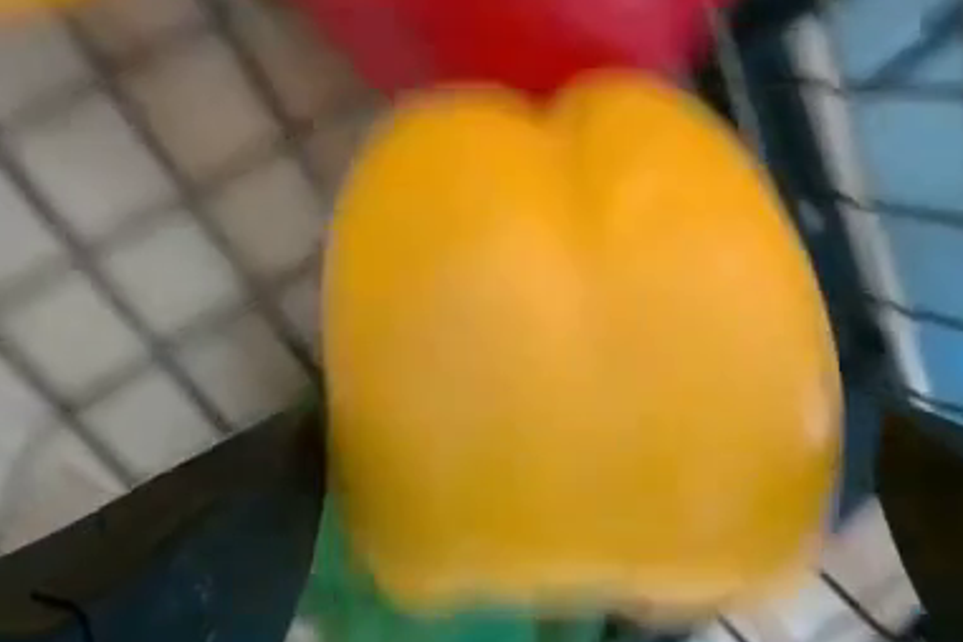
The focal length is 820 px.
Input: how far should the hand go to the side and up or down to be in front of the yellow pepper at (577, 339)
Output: Roughly 0.2 inches to the left and 0.7 inches up.
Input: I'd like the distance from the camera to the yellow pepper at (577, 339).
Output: That's 3.8 inches.
